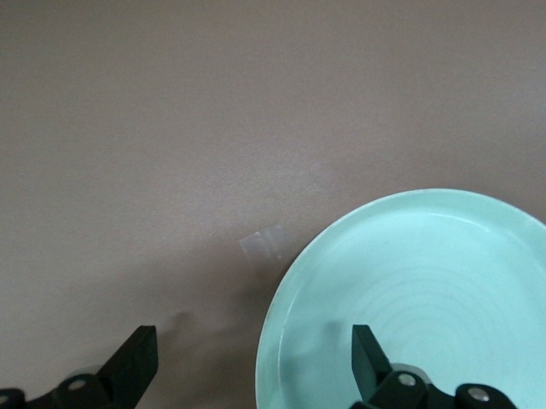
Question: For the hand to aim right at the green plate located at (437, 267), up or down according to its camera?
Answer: Camera frame says up.

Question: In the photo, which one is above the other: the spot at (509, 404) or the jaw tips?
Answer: In the photo, the jaw tips are above the spot at (509, 404).

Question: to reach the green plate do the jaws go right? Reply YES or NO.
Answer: YES

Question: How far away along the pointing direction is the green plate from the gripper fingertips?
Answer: Looks like 10mm.

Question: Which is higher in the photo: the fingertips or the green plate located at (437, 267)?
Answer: The green plate located at (437, 267) is higher in the photo.

